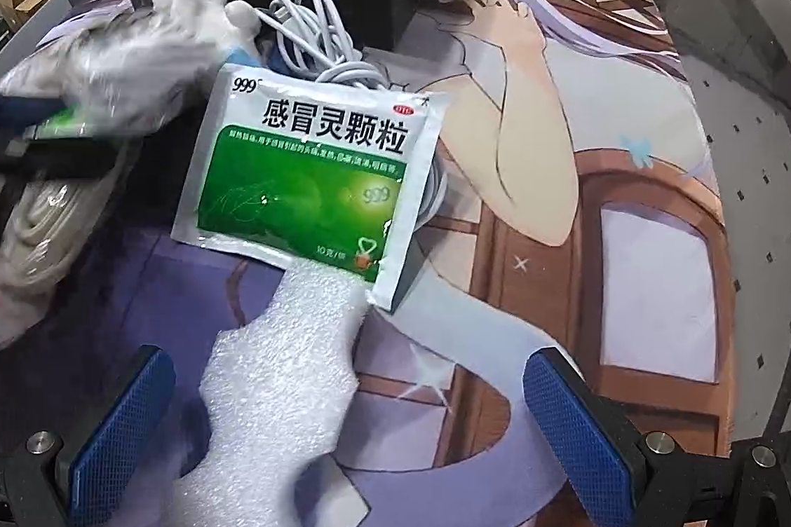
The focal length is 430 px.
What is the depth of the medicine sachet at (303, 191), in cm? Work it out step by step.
True span ≈ 6.4 cm
Edges: (283, 266), (333, 84)
Apparent span = √((333 - 283)² + (266 - 84)²) = 189 px
Distance from the camera = focal length · true span / apparent span = 430 · 6.4 / 189 = 14.6 cm
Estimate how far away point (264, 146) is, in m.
0.144
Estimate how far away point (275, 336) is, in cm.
11.3
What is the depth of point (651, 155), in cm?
15.7
